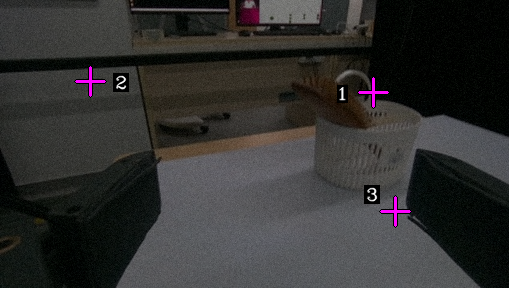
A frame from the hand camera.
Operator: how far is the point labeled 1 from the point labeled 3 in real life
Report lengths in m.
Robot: 1.38 m
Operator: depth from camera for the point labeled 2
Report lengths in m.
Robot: 1.23 m
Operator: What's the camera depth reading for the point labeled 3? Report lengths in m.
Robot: 0.35 m
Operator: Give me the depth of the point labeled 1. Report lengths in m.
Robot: 1.55 m
